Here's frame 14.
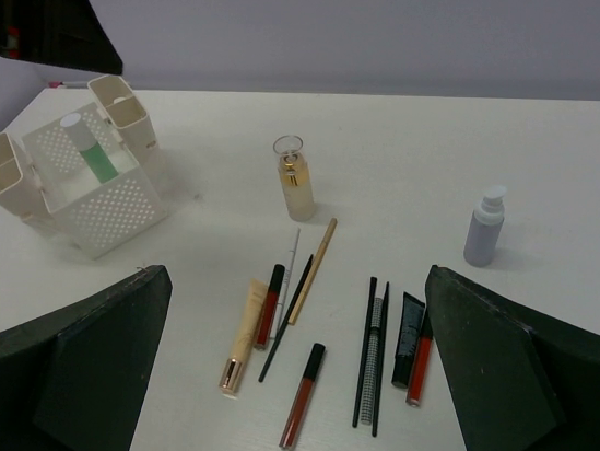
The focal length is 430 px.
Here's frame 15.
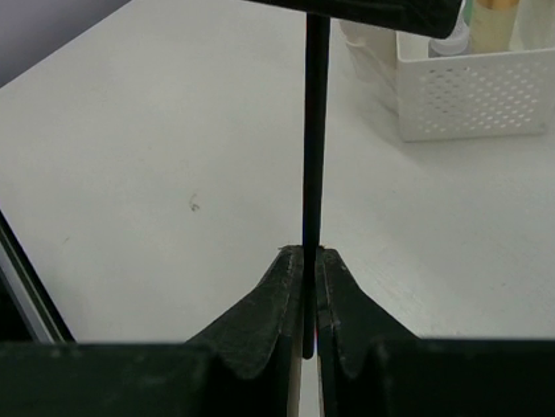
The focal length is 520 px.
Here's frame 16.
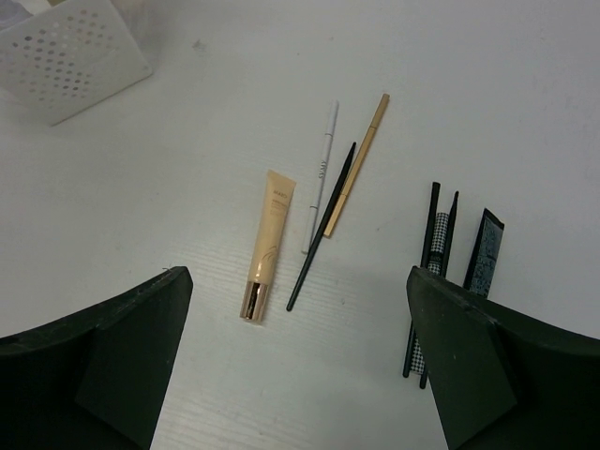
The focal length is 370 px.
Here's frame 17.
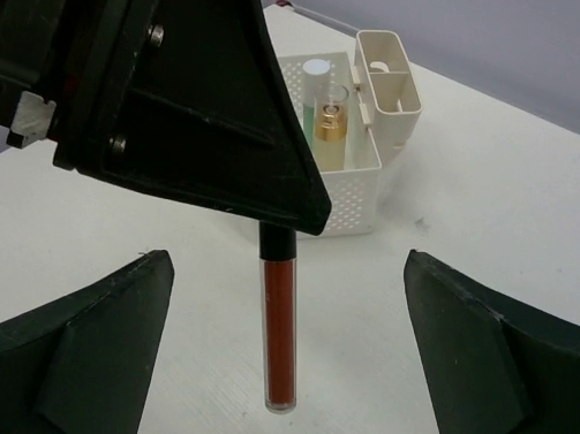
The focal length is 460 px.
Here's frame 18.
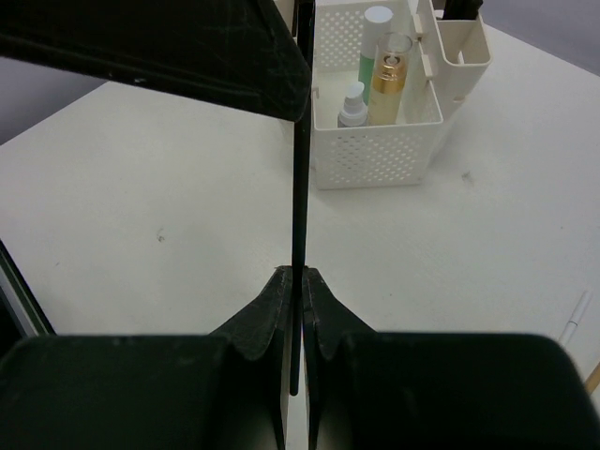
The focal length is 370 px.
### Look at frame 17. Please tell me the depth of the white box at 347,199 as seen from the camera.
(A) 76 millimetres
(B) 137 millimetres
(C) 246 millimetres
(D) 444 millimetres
D

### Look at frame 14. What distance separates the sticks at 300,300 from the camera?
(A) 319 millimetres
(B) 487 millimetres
B

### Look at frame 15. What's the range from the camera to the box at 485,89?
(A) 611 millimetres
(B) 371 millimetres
B

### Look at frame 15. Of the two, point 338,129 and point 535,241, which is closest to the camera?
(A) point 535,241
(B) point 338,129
A

